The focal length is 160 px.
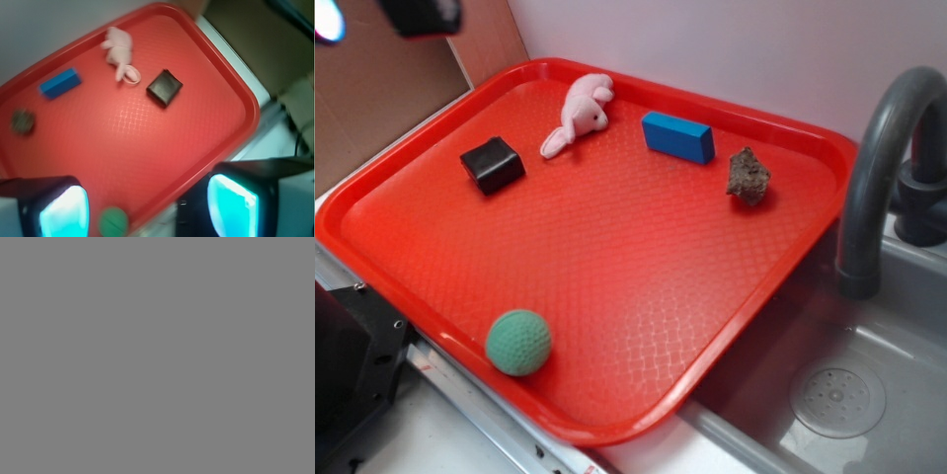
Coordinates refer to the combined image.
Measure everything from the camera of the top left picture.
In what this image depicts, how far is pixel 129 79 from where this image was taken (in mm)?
296

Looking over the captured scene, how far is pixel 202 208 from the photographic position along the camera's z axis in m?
0.255

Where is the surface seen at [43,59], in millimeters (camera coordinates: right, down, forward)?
(-194, -111, 284)

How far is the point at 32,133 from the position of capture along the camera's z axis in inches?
10.62

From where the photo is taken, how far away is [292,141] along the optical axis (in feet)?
1.005

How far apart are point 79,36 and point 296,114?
1.473ft

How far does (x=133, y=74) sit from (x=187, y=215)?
0.253 m

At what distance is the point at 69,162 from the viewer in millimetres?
268

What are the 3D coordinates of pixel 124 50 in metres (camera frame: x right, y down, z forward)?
(-0.044, -0.122, 0.282)

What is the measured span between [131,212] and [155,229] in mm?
48

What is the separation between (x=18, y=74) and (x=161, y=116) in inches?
10.74

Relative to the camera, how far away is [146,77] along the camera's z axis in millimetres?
300

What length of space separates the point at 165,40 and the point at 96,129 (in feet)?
0.702

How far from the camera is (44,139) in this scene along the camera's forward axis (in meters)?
0.270

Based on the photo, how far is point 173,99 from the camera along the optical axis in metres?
0.298

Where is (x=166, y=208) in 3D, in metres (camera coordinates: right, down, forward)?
(0.029, 0.143, 0.261)

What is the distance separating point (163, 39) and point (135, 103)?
141mm

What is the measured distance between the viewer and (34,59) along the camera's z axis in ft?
0.910
